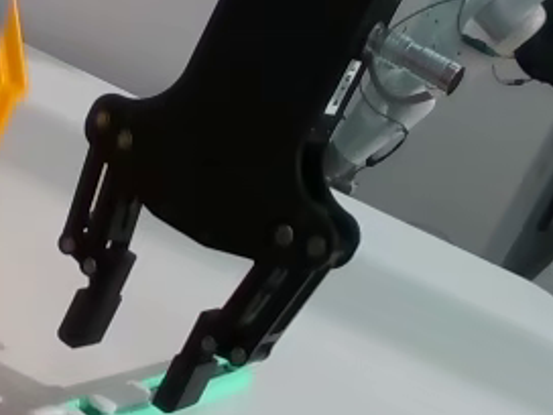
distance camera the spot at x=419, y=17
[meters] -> 2.00
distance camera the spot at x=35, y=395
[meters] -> 0.39
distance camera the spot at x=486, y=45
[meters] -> 1.86
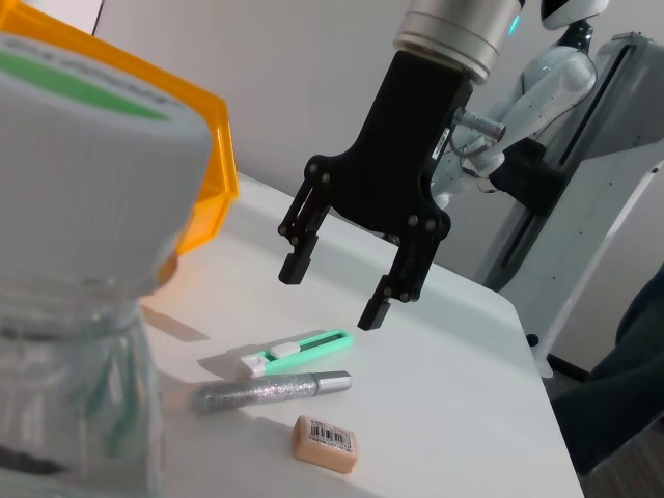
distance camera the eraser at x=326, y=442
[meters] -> 0.32
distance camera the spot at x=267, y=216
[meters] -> 0.66
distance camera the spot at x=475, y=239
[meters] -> 2.32
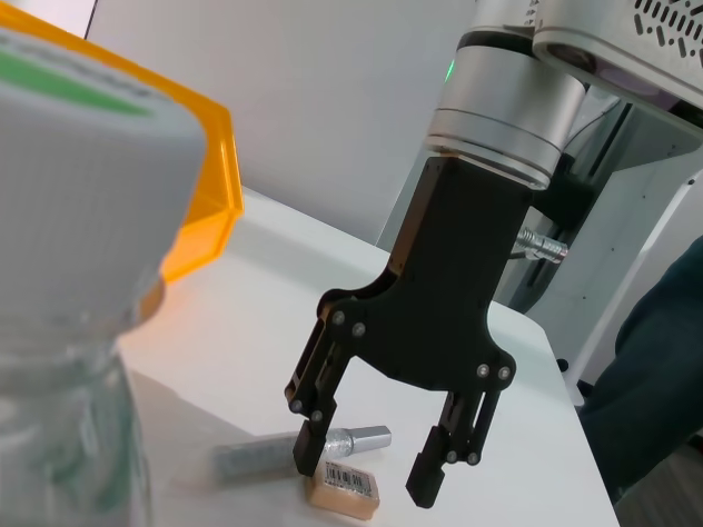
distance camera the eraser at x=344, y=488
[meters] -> 0.31
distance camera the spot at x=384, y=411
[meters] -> 0.42
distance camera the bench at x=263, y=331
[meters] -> 0.45
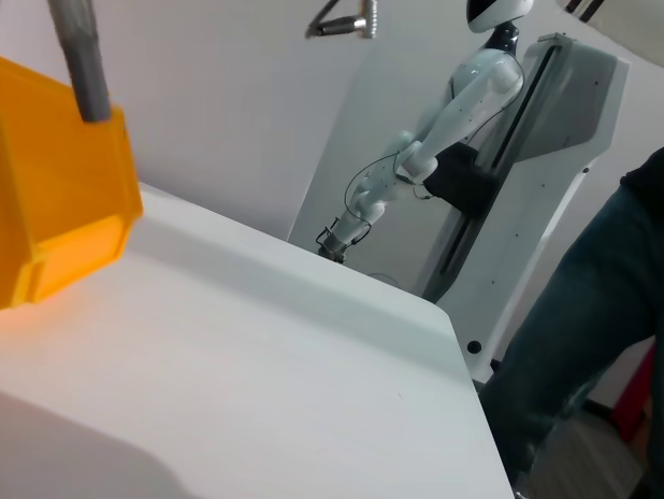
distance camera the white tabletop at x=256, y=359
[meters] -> 0.45
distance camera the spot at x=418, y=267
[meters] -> 2.38
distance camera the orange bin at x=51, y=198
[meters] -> 0.44
